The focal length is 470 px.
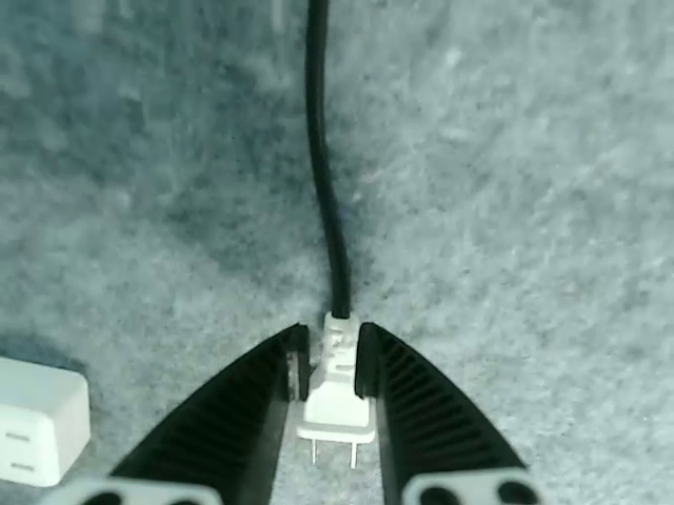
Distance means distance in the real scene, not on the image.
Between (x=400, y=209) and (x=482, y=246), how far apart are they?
0.024 metres

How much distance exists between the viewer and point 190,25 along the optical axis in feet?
0.338

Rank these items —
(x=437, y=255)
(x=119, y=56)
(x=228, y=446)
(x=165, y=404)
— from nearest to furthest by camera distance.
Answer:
(x=228, y=446) → (x=119, y=56) → (x=437, y=255) → (x=165, y=404)

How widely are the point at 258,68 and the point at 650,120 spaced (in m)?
0.092

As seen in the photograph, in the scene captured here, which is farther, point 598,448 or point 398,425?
point 598,448

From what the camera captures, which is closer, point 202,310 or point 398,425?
point 398,425

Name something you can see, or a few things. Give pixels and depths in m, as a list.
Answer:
- white outlet socket (37, 422): 0.129 m
- grey desk (527, 158): 0.116 m
- white two-prong plug (335, 404): 0.137 m

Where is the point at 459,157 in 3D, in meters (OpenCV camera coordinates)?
(0.027, -0.023, 0.115)

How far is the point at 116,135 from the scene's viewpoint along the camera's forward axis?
0.372 ft

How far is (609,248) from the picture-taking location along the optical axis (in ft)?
0.410

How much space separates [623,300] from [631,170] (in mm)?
37

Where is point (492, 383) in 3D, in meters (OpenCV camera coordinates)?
(0.044, 0.040, 0.144)

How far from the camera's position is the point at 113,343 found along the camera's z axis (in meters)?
0.140

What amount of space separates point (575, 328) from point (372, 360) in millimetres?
63

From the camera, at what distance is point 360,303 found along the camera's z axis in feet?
0.435

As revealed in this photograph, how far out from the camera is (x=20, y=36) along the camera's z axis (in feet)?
0.340

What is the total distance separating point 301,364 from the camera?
0.371ft

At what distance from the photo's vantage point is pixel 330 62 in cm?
10.6
